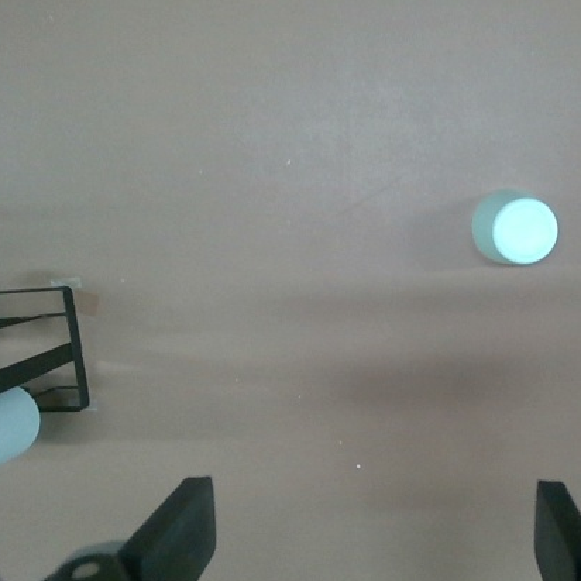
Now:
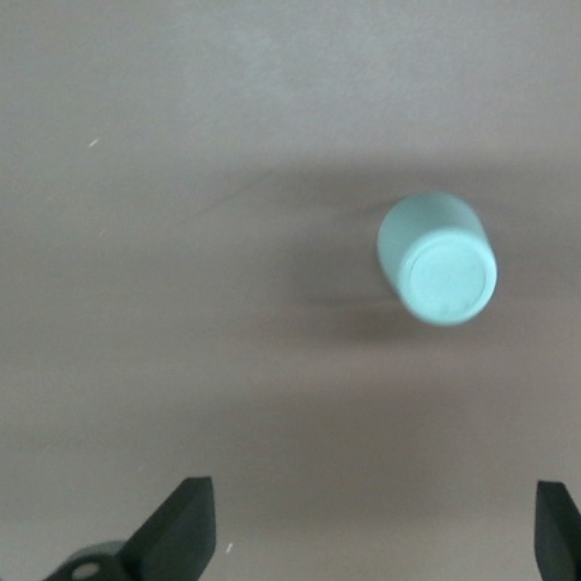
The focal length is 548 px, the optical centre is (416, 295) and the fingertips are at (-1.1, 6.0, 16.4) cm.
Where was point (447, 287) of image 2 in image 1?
[523, 235]
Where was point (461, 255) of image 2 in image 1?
[533, 213]
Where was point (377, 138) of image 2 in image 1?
[471, 153]
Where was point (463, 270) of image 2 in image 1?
[534, 223]
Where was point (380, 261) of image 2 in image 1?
[473, 236]
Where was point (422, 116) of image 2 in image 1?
[501, 137]
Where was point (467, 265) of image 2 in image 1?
[537, 220]
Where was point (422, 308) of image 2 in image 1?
[506, 251]
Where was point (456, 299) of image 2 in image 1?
[530, 244]
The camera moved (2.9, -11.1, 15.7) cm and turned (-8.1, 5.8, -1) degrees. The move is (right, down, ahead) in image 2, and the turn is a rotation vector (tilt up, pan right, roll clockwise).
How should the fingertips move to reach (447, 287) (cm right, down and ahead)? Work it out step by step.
Match in image 1: (523, 235)
Lens distortion: small
With the camera's turn undone = (523, 235) rotated by (8.1, -5.8, 1) degrees = (470, 158)
Parallax in y = 158 - 287 = -129 px
Pixels from centre = 158 - 295 = -137 px
Depth = (focal length * move down - pixels from centre * move ahead) / parallax = (548 * (-11.1) - (-137) * 15.7) / (-129) = (-6082.8 - (-2150.9)) / (-129) = -3931.9 / (-129) = 30.5 cm
Right of the camera = (x - centre x) * depth / focal length = (447 - 416) * 30.5 / 548 = 1.7 cm
Down from the camera = (y - centre y) * depth / focal length = (287 - 295) * 30.5 / 548 = -0.4 cm
From the fingertips = (right, down, depth) - fingertips = (1.7, -0.4, 30.5) - (-1.1, 6.0, 16.4) = (2.8, -6.4, 14.1) cm
Would closing now pinch that exact spot? no
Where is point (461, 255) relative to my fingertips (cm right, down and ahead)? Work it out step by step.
Match in image 1: (533, 213)
Lens distortion: small
With the camera's turn undone = (533, 213) rotated by (8.1, -5.8, 1) degrees = (481, 135)
Parallax in y = 135 - 255 = -120 px
Pixels from centre = 135 - 295 = -160 px
Depth = (focal length * move down - pixels from centre * move ahead) / parallax = (548 * (-11.1) - (-160) * 15.7) / (-120) = (-6082.8 - (-2512)) / (-120) = -3570.8 / (-120) = 29.8 cm
Right of the camera = (x - centre x) * depth / focal length = (461 - 416) * 29.8 / 548 = 2.4 cm
Down from the camera = (y - centre y) * depth / focal length = (255 - 295) * 29.8 / 548 = -2.2 cm
From the fingertips = (right, down, depth) - fingertips = (2.4, -2.2, 29.8) - (-1.1, 6.0, 16.4) = (3.5, -8.2, 13.4) cm
Would closing now pinch that exact spot? no
